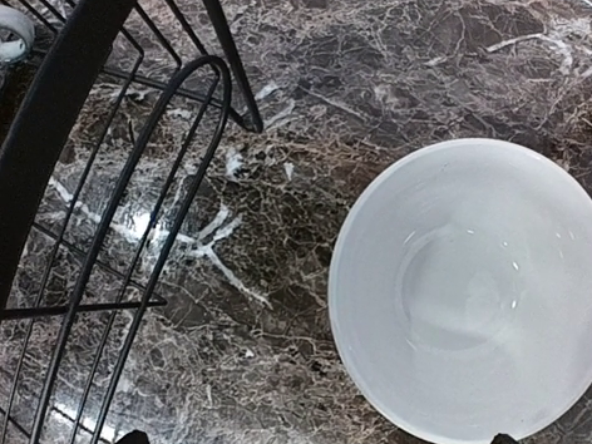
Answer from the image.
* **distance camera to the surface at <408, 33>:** 0.227m.
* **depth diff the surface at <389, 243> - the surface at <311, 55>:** -0.055m.
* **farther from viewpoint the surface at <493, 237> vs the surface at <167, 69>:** The surface at <167, 69>.
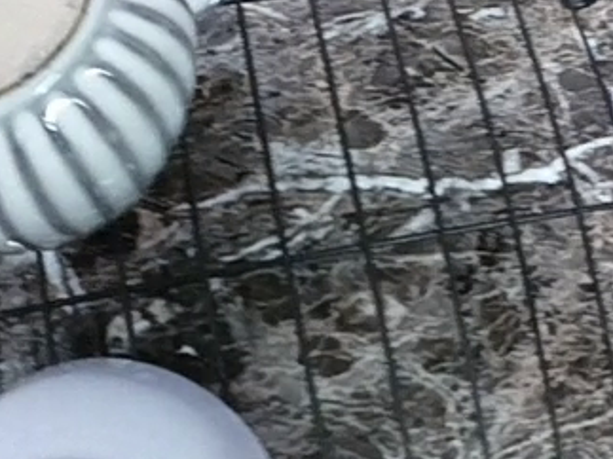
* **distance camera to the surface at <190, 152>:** 0.234m.
